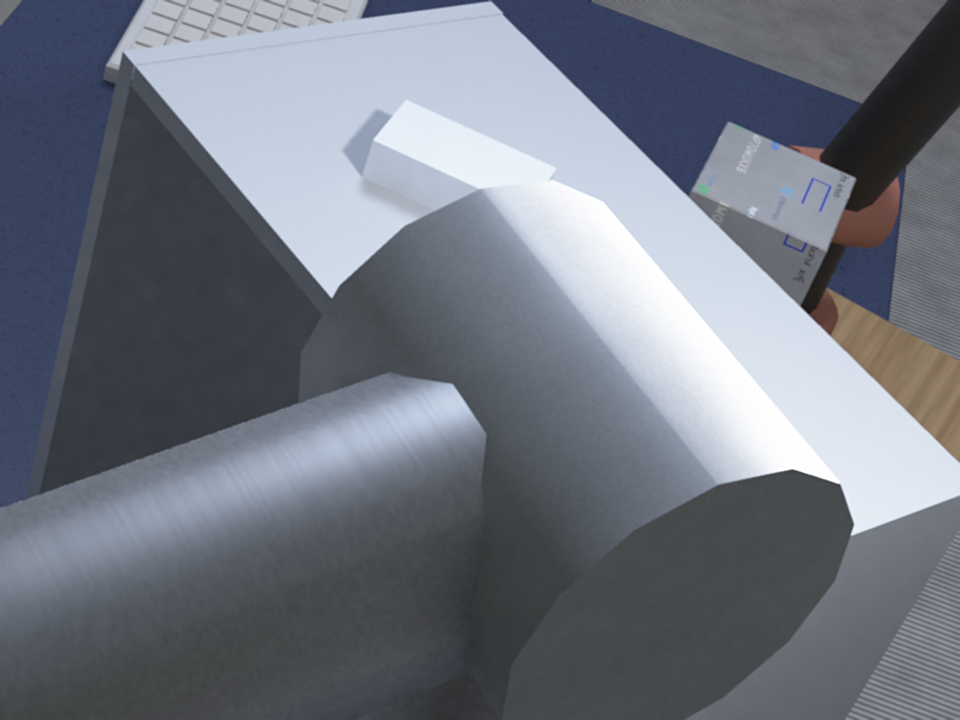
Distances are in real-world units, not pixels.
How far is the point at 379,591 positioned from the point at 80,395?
65.5 cm

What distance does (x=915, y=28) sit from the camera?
374.4 centimetres

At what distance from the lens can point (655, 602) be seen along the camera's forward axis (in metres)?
0.354

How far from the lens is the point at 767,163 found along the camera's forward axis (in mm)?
1073

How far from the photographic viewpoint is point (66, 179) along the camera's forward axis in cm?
123.1

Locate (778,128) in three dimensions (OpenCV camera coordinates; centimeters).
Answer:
(20.5, -15.9, 149.9)

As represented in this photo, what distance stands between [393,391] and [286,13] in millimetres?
1067

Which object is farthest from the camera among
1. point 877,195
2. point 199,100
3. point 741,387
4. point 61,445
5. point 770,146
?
point 877,195

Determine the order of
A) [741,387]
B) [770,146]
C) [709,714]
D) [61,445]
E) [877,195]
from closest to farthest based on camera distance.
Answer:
[741,387], [709,714], [61,445], [770,146], [877,195]

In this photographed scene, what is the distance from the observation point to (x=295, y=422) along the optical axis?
0.355 meters

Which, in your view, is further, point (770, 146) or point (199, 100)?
point (770, 146)

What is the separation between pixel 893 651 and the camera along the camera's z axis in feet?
8.300

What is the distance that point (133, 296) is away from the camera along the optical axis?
952mm

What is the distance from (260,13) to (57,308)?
32.1cm

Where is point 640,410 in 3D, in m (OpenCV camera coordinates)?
(0.026, 0.008, 0.348)

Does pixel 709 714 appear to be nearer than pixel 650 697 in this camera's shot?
No

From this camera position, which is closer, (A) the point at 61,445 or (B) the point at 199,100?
(B) the point at 199,100

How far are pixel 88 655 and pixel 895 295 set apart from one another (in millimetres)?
2851

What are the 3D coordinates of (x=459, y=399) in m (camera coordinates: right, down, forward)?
(-0.003, 0.006, 0.358)

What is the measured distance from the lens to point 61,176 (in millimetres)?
1231

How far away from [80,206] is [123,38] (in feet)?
0.520

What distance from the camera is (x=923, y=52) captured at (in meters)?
1.121

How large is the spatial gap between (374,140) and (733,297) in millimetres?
153
